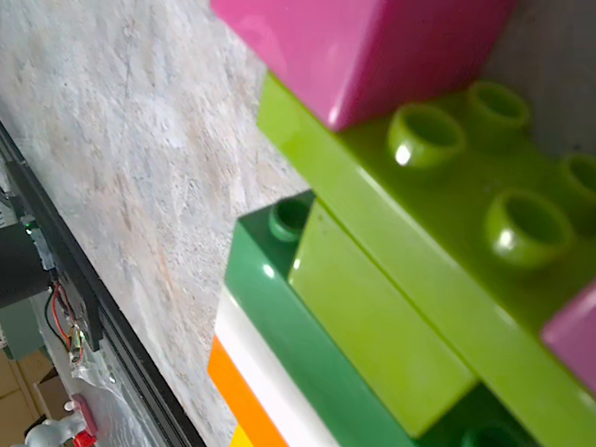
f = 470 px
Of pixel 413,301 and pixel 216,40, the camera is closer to pixel 413,301.
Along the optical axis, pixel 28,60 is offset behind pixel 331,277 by 22.5 cm.
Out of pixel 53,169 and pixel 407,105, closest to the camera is pixel 407,105.
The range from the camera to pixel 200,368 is 22.4 cm.
